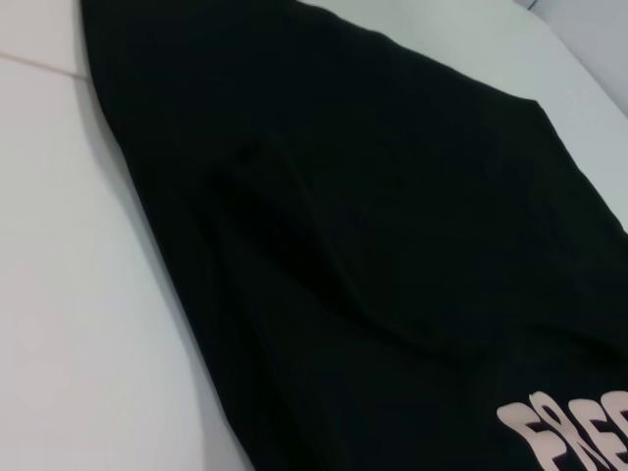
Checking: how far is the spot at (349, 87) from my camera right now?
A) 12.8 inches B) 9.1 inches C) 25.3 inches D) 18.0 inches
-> D) 18.0 inches
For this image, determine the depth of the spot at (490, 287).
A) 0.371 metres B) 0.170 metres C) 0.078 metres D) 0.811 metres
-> A) 0.371 metres
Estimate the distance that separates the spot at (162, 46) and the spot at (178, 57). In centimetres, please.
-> 1.0 centimetres
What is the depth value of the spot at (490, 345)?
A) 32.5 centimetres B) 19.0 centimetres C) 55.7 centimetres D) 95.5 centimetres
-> A) 32.5 centimetres
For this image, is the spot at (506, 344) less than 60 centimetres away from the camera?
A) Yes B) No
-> A) Yes
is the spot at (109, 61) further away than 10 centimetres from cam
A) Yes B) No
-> A) Yes
